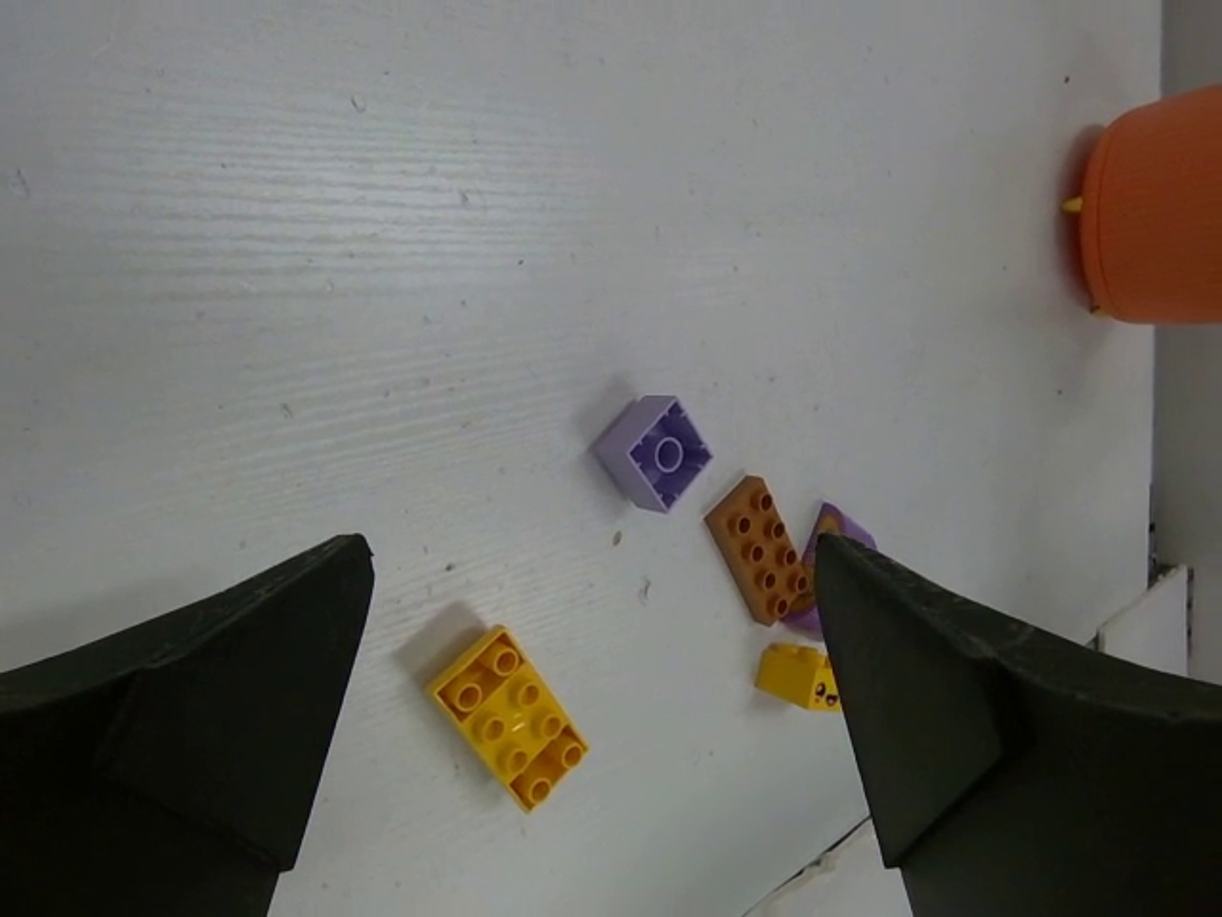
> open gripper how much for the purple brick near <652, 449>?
around 0.037 m
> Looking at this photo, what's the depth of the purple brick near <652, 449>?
around 0.275 m
